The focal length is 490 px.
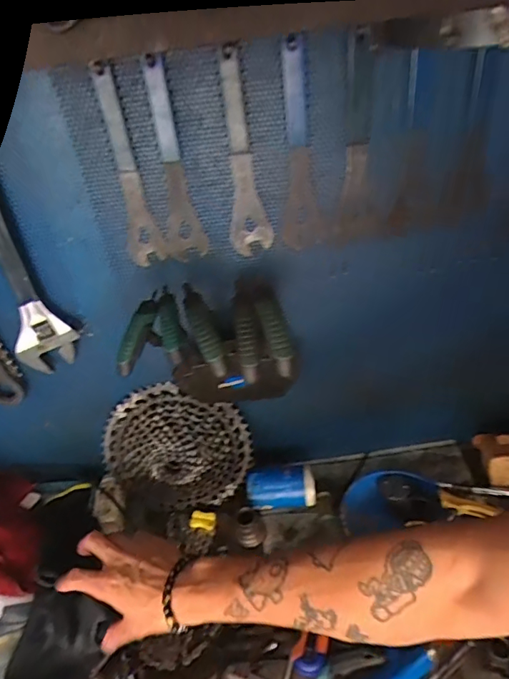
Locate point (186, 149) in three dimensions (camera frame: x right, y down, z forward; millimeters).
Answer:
(-63, -176, 450)

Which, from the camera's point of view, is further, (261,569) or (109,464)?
(109,464)

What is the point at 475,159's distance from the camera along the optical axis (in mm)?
560

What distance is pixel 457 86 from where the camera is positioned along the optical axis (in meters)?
0.399

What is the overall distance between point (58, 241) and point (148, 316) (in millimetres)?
131

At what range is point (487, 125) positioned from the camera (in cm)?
46.8

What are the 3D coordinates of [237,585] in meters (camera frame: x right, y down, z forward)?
(-0.015, 0.218, 0.432)

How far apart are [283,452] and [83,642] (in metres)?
0.339

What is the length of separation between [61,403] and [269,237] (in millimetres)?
363

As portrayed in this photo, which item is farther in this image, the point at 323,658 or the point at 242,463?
the point at 242,463

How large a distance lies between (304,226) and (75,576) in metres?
0.436

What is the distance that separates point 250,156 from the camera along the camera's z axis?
45.3 cm

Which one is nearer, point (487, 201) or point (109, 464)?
point (487, 201)

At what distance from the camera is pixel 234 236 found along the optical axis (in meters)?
0.502

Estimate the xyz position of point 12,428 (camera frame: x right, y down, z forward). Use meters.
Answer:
(-0.332, 0.122, 0.669)

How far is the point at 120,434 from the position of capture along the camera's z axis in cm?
63.4

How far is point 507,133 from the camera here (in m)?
0.479

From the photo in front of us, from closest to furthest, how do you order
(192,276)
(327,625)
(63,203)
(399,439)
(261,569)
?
(327,625) < (261,569) < (63,203) < (192,276) < (399,439)

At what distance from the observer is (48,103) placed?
1.387 ft

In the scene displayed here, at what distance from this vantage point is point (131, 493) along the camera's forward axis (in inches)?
26.13

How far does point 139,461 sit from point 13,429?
186mm

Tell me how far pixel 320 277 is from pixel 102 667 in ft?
1.577

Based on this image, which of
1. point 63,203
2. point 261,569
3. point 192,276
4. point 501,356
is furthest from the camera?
point 501,356
